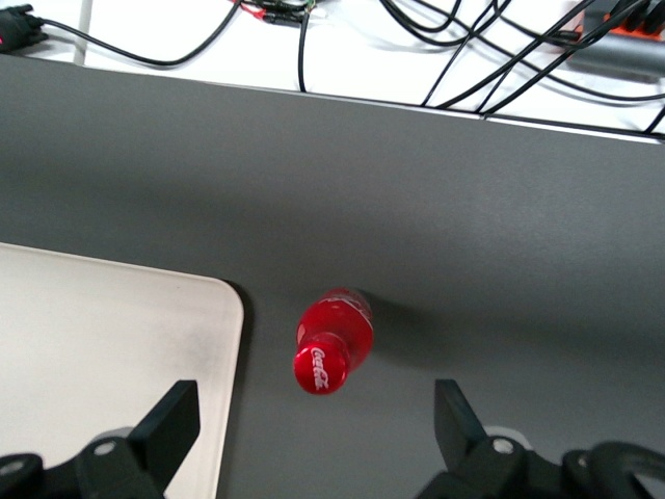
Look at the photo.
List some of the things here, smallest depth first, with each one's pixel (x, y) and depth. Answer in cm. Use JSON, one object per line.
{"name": "red Coca-Cola bottle", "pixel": [335, 336], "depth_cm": 20.9}
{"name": "black cable", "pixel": [615, 20], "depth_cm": 33.5}
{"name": "black cable connector", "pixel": [566, 35], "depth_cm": 35.2}
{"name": "black cable", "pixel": [561, 38], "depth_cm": 35.4}
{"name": "black cable", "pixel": [449, 17], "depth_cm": 37.0}
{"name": "black cable connector", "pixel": [283, 19], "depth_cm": 38.3}
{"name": "white tray", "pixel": [88, 347], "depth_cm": 38.6}

